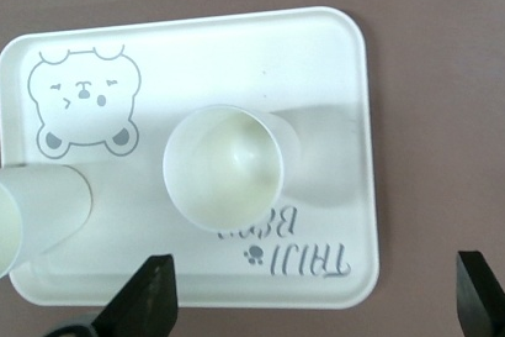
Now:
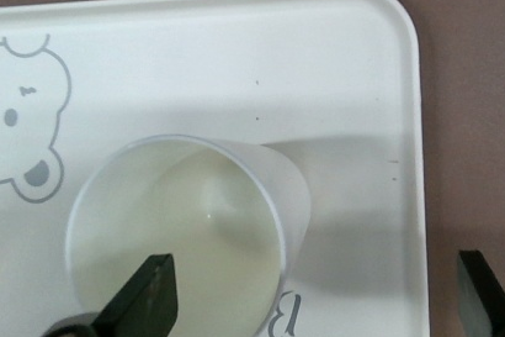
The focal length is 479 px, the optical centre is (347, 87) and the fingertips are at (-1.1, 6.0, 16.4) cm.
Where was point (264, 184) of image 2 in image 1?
[274, 135]
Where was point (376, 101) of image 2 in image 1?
[340, 82]
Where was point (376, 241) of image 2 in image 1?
[341, 172]
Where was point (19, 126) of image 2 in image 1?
[107, 106]
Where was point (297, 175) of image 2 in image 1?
[291, 131]
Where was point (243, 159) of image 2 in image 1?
[262, 120]
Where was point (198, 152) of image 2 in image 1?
[228, 118]
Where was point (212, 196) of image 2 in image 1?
[237, 146]
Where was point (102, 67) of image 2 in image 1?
[162, 65]
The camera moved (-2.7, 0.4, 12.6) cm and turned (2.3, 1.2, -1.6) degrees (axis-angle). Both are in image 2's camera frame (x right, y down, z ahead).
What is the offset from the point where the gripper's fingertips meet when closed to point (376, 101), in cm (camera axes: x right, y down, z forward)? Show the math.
Match in image 1: (340, 82)
Lens distortion: small
With the camera's turn undone = (340, 82) rotated by (-2.3, -1.2, 1.6) degrees = (330, 101)
Shift in x = 330 - 376 = -46 px
Pixels from centre = 330 - 347 = -17 px
Depth = (focal length * move right - pixels from centre * move ahead) / shift = (479 * (-2.7) - (-17) * 12.6) / (-46) = (-1293.3 - (-214.2)) / (-46) = -1079.1 / (-46) = 23.5 cm
Right of the camera = (x - centre x) * depth / focal length = (376 - 347) * 23.5 / 479 = 1.4 cm
Down from the camera = (y - centre y) * depth / focal length = (101 - 87) * 23.5 / 479 = 0.7 cm
From the fingertips = (right, down, depth) - fingertips = (1.4, 0.7, 23.5) - (-1.1, 6.0, 16.4) = (2.5, -5.3, 7.1) cm
Would closing now pinch that exact spot? no
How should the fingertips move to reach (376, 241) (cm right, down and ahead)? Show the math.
Match in image 1: (341, 172)
Lens distortion: small
With the camera's turn undone = (341, 172) rotated by (-2.3, -1.2, 1.6) degrees = (328, 192)
Shift in y = 192 - 241 = -49 px
Pixels from centre = 192 - 87 = 105 px
Depth = (focal length * move down - pixels from centre * move ahead) / shift = (479 * 0.4 - 105 * 12.6) / (-49) = (191.6 - 1323) / (-49) = -1131.4 / (-49) = 23.1 cm
Right of the camera = (x - centre x) * depth / focal length = (376 - 347) * 23.1 / 479 = 1.4 cm
Down from the camera = (y - centre y) * depth / focal length = (241 - 87) * 23.1 / 479 = 7.4 cm
From the fingertips = (right, down, depth) - fingertips = (1.4, 7.4, 23.1) - (-1.1, 6.0, 16.4) = (2.5, 1.4, 6.7) cm
Would closing now pinch that exact spot? no
